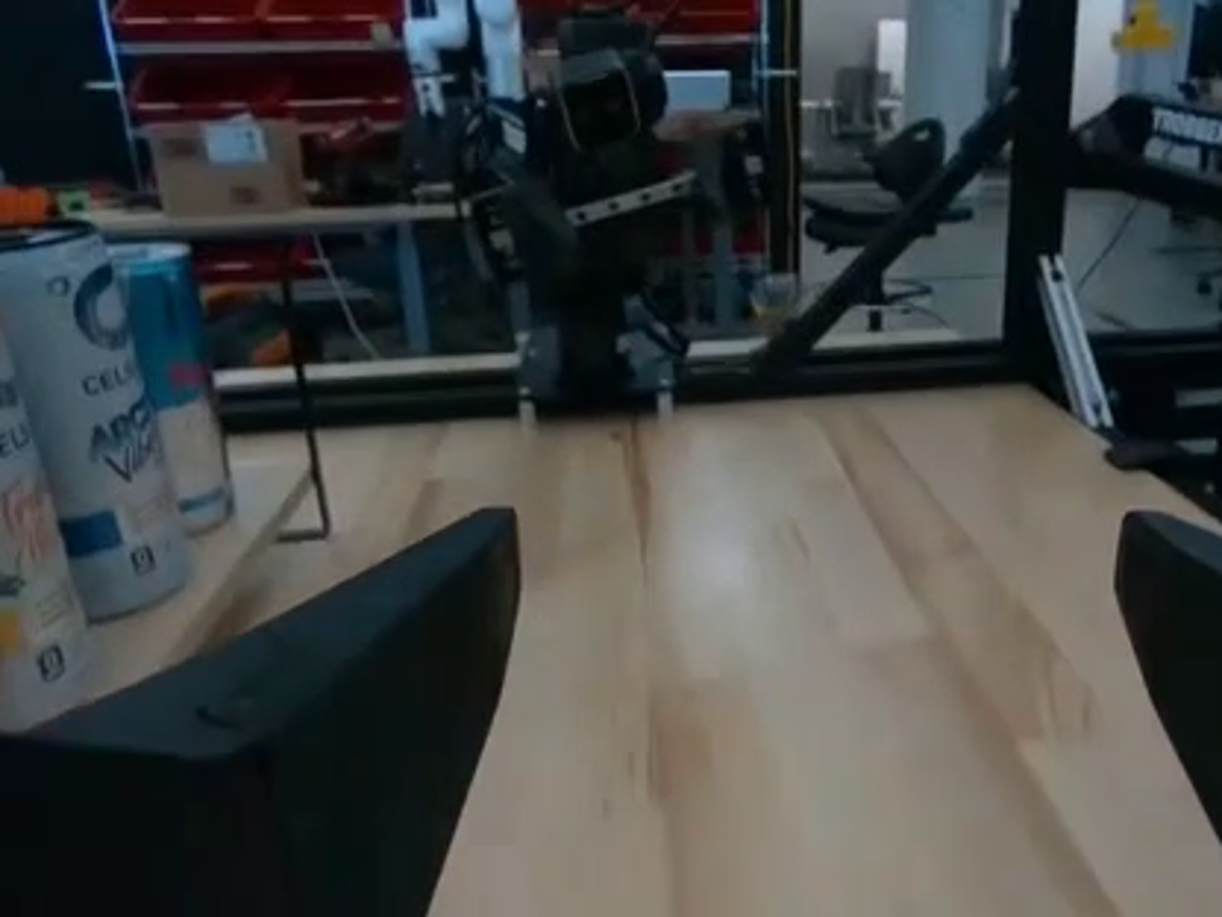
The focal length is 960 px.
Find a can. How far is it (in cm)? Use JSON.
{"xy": [48, 271], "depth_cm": 34.2}
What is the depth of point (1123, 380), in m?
0.821
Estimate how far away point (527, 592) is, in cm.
49.2
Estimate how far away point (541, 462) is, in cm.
65.8
